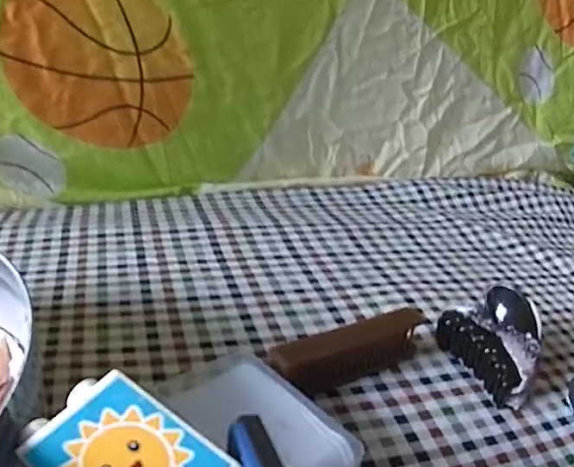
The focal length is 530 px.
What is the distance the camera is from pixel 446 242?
1.453 ft

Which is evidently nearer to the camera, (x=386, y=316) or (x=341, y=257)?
(x=386, y=316)

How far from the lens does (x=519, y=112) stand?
0.570m

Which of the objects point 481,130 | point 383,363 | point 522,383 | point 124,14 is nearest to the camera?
point 522,383

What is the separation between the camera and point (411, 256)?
41.0cm

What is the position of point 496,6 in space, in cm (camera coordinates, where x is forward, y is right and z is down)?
(51.1, 24.4, -24.4)

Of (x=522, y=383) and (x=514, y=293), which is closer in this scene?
(x=522, y=383)

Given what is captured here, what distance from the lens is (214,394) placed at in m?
0.207

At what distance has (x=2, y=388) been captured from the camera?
7.30 inches

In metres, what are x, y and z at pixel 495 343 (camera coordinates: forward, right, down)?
(0.263, 0.114, 0.053)

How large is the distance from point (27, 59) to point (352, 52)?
285mm

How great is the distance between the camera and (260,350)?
0.279 m

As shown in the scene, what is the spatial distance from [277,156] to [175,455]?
16.33 inches

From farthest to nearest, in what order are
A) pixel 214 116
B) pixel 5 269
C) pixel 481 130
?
pixel 481 130 → pixel 214 116 → pixel 5 269

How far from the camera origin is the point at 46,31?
0.353 m

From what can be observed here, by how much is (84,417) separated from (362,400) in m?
0.174

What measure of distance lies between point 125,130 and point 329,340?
0.869 feet

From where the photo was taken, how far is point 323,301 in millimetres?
332

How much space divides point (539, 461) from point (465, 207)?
1.067 ft

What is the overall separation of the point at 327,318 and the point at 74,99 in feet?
0.847

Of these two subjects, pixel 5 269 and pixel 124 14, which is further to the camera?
pixel 124 14

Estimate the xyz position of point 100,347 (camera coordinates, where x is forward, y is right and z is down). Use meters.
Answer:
(0.263, -0.098, 0.061)

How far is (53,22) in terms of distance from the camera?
0.353 metres
